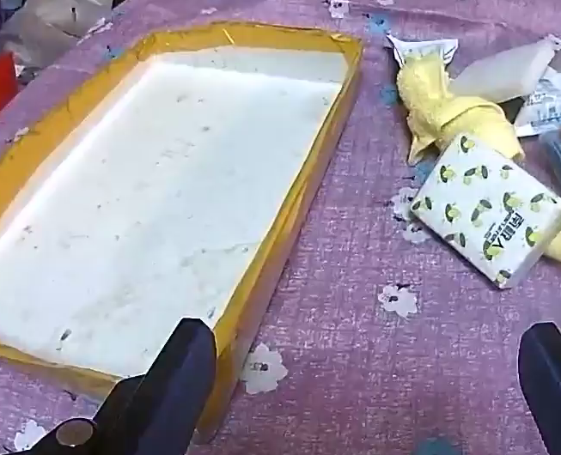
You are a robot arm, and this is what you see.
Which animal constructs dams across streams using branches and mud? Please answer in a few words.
The beaver
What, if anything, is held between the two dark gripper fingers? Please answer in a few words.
Nothing is held.
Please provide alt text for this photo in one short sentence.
A shallow white tray edged with yellow tape sits on a purple floral cloth beside a lemon-patterned packet and a yellow cloth.
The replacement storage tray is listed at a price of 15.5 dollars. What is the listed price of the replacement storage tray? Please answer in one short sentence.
The listed price of the replacement storage tray is 15.5 dollars.
What depth would a depth sensor at the camera report for the purple flowered tablecloth @ column 373, row 413 in inches?
8.6
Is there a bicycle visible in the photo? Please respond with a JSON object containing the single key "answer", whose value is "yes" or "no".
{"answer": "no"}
